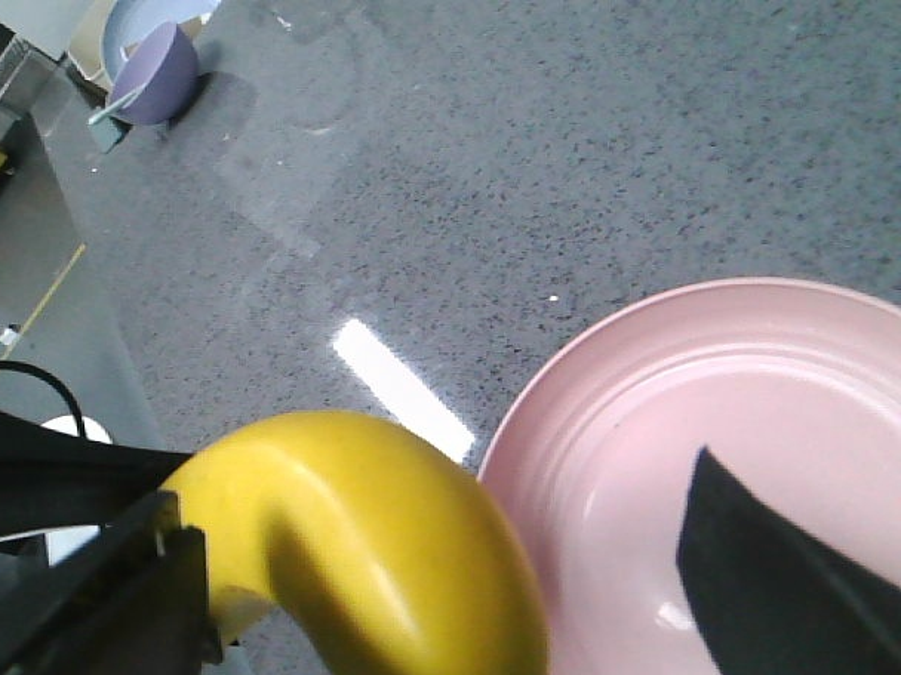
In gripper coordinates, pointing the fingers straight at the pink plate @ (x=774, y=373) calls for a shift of 4.9 inches to the right and 1.4 inches down.
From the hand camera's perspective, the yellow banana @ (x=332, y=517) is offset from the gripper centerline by 0.2 inches up.
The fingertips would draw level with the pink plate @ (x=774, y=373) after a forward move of 6.0 inches.
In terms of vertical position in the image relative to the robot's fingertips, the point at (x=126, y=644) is further down.
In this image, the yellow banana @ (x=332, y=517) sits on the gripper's left.
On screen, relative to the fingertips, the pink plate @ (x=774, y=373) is higher.
